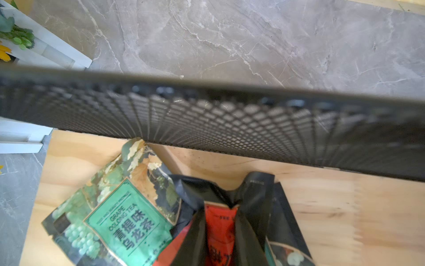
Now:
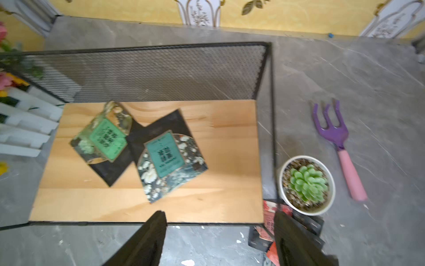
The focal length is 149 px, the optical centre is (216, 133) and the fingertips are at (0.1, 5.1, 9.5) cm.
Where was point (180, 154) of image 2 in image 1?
out of view
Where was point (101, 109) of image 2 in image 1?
[116, 151]
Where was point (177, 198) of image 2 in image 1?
out of view
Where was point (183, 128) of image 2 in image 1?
[292, 231]
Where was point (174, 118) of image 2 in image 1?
[271, 202]
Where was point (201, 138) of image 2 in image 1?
[334, 264]
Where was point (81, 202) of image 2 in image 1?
out of view
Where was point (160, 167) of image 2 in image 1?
out of view
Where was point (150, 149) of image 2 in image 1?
out of view
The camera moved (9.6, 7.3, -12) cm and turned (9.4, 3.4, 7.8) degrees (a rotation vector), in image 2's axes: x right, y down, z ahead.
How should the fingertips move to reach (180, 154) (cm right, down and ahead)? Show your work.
Same point in image 1: out of view, so can't triangulate
Depth by eye: about 19.5 cm
Right of the camera: about -4.8 cm
Down from the camera: about 2.5 cm
From the fingertips = (right, down, depth) - fingertips = (-4.8, 2.5, 19.5) - (0.1, 5.1, 9.5) = (-4.9, -2.6, 10.0) cm
Between the fingers? no
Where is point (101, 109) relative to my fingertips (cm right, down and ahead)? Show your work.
Same point in image 1: (116, 151)
Lens distortion: small
With the camera's turn undone = (116, 151) rotated by (-9.4, -3.4, -7.8) degrees = (103, 193)
Parallax in y = 193 - 109 = 84 px
Pixels from centre = 193 - 133 = 60 px
Depth = (focal length * move down - pixels from centre * move ahead) / parallax = (149 * 7.3 - 60 * (-12)) / 84 = (1087.7 - (-720)) / 84 = 1807.7 / 84 = 21.5 cm
Right of the camera: about -16.8 cm
Down from the camera: about -3.3 cm
From the fingertips = (right, down, depth) - fingertips = (-16.8, -3.3, 21.5) - (0.1, 5.1, 9.5) = (-16.9, -8.4, 12.0) cm
Between the fingers? no
